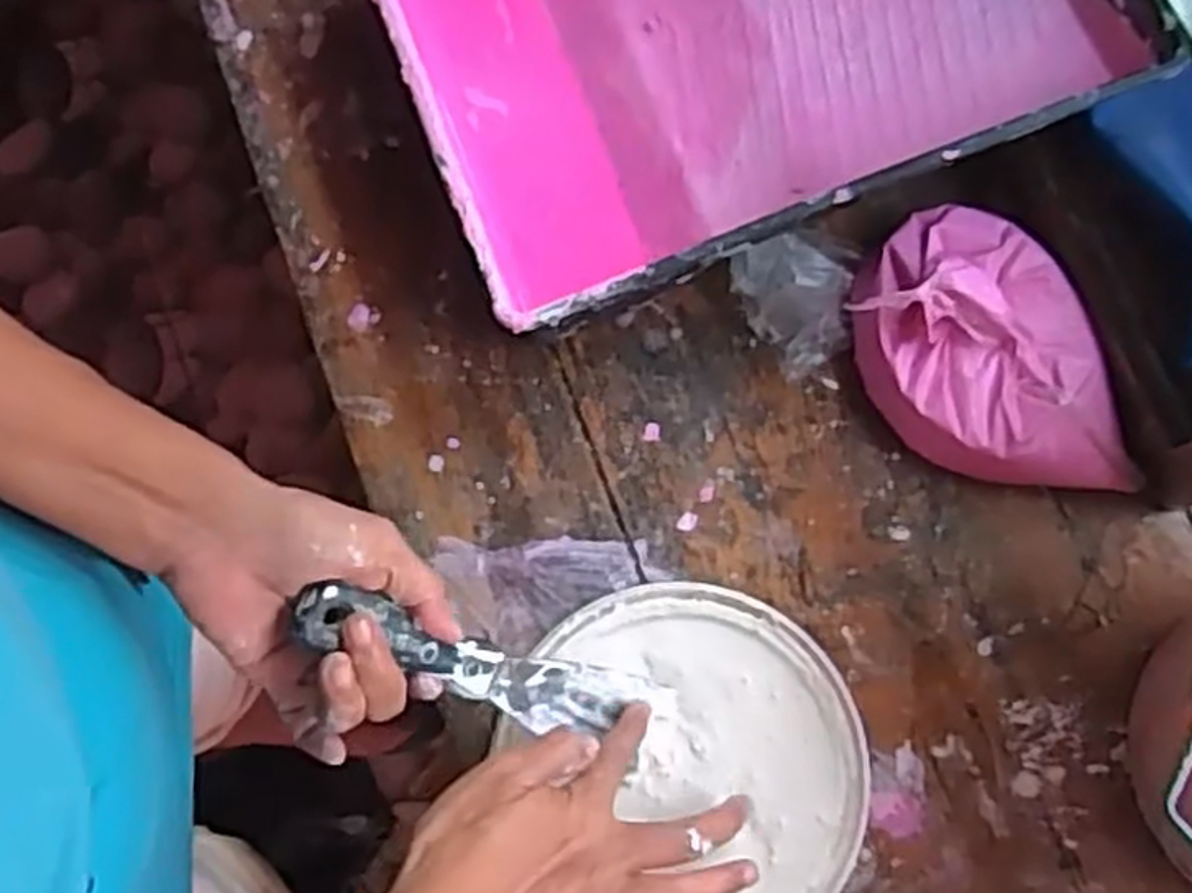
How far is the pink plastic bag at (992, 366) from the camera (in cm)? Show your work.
Edge pixels: (914, 214), (1135, 491)
Real span across the line of sight: about 18.0 cm
Span in pixels = sqrt((1135 - 914)^2 + (491 - 214)^2) = 354 px
Focal length: about 1100 px
Distance from the camera = focal length * real span / span in pixels = 1100 * 18.0 / 354 = 55.9 cm
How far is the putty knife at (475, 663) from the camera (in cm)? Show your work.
Edge pixels: (296, 594), (662, 710)
Real span across the line of sight: about 16.7 cm
Span in pixels = sqrt((662 - 296)^2 + (710 - 594)^2) = 384 px
Distance from the camera = focal length * real span / span in pixels = 1100 * 16.7 / 384 = 47.8 cm
